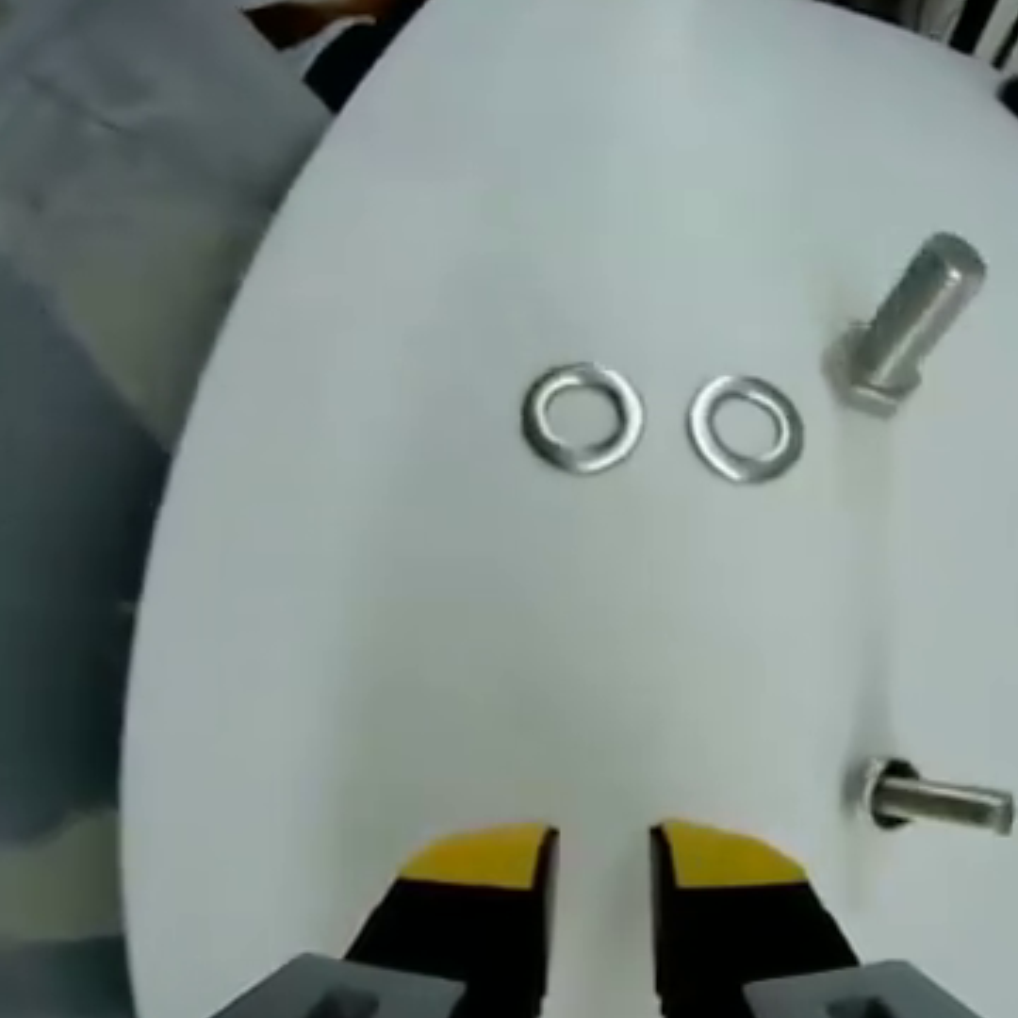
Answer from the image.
What's the grasp width for the small washer at (581, 459)? Answer: About 3.5 cm.
Tell me the distance from the viewpoint to the small washer at (581, 459). Answer: About 16.9 cm.
